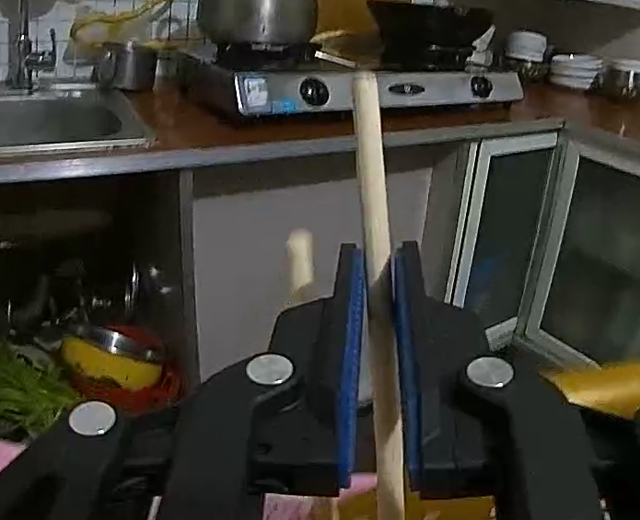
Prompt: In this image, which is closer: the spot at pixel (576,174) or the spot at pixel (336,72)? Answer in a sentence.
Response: Of the two, the spot at pixel (576,174) and the spot at pixel (336,72), the one nearest the camera is the spot at pixel (336,72).

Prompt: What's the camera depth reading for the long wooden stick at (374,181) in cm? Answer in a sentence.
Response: The distance between the lens and the long wooden stick at (374,181) is 13.6 centimeters.

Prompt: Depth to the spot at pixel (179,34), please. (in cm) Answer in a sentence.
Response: Seen from the camera, the spot at pixel (179,34) lies at a depth of 125.7 centimeters.

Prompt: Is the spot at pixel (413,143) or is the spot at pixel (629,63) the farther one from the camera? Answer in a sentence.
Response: In terms of distance to the camera, between the spot at pixel (413,143) and the spot at pixel (629,63) the larger belongs to the spot at pixel (629,63).

